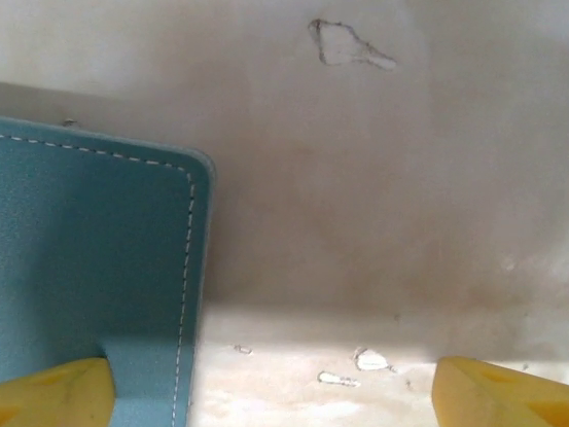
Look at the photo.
What's the depth of the spot at pixel (468,351) in this frame? No need to be exact.
=> 4 inches.
Tell me the distance between the camera and the spot at pixel (84,385). No need to be exact.
=> 3 inches.
Need depth of the spot at pixel (355,232) from the camera. No need to be exact.
=> 3 inches.
How far do you reckon the spot at pixel (307,250) is from the spot at pixel (84,385)? No need to be exact.
=> 2 inches.
The spot at pixel (122,31) — depth? No need to be exact.
=> 3 inches.
Depth of the spot at pixel (307,250) from the viewer? No need to be exact.
=> 3 inches.
Report the depth value at the spot at pixel (75,379). No need to be exact.
=> 3 inches.
